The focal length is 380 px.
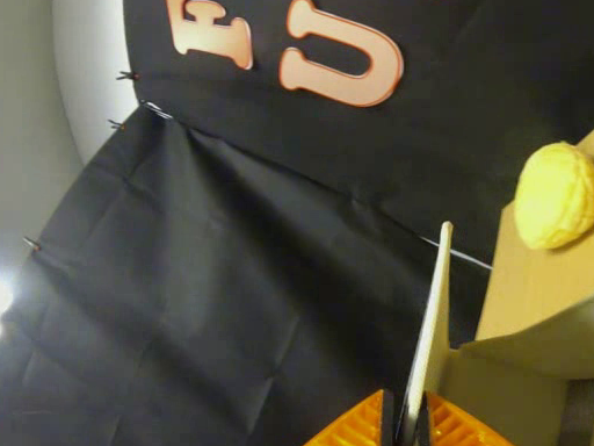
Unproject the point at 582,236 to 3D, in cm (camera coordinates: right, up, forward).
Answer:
(41.9, -2.1, 44.9)

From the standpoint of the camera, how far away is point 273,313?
1.01 metres

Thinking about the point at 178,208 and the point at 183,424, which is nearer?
the point at 183,424

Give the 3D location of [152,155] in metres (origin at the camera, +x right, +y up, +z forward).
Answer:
(-0.549, 0.281, 1.328)

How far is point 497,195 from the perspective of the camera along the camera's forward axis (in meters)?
0.87

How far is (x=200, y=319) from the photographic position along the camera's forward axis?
3.369 ft

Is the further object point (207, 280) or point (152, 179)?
point (152, 179)

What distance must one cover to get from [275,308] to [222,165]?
57.2 cm

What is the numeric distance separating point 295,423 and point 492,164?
2.976ft

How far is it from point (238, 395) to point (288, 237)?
1.761 ft

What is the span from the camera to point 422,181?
0.98 m

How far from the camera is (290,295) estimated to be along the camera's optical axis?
3.362 feet

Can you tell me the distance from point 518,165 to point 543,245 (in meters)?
0.38

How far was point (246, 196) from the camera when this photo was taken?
3.928 ft

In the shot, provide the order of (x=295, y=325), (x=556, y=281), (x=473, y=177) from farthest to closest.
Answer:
(x=295, y=325)
(x=473, y=177)
(x=556, y=281)

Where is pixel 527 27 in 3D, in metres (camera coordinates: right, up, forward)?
(0.374, 0.412, 0.499)

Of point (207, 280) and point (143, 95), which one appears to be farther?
point (143, 95)

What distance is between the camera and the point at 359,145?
3.298 feet

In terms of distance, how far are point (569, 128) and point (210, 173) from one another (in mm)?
1043

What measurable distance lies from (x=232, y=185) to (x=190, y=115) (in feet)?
1.23

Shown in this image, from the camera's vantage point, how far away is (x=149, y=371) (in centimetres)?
96.0

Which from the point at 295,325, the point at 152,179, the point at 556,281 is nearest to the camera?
the point at 556,281

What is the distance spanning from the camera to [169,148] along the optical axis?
1326 mm
